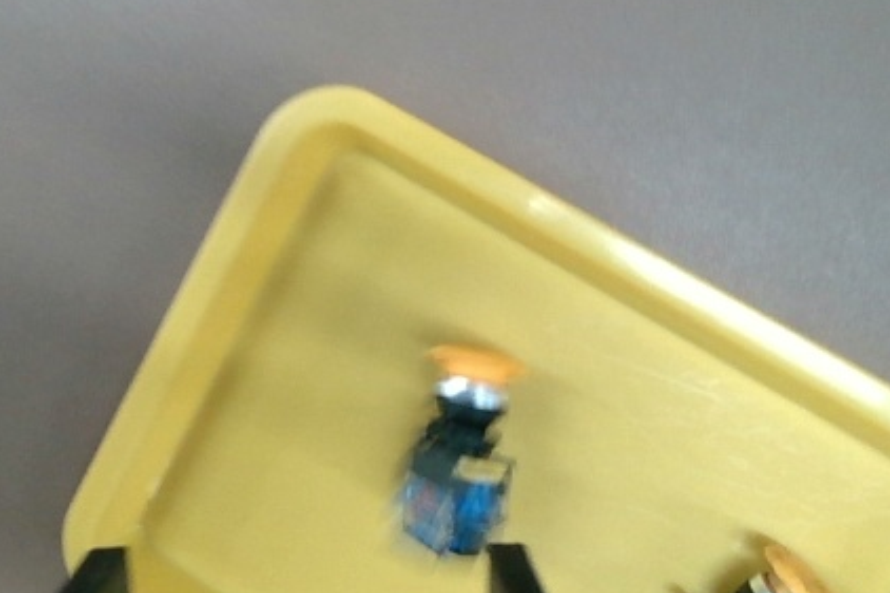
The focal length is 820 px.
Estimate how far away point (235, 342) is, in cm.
37.5
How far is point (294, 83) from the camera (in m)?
0.358
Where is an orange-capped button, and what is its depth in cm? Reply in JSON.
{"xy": [456, 454], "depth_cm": 32.9}
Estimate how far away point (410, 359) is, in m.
0.356
